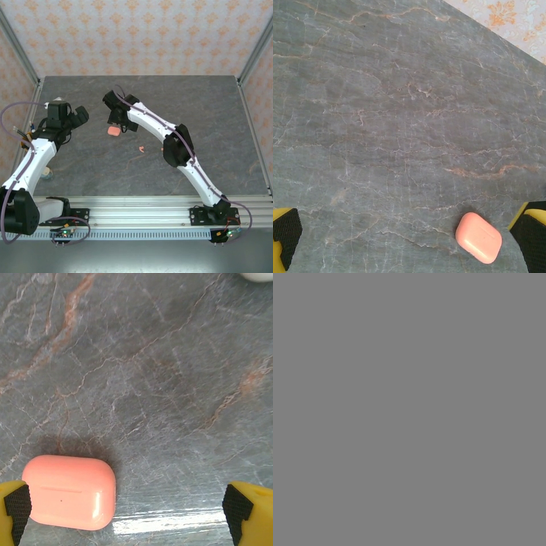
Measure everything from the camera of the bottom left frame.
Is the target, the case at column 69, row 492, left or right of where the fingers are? Pretty sure it's left.
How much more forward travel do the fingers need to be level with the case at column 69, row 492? It's 0.027 m.
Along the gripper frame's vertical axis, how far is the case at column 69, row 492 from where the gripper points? Target offset 0.029 m down.
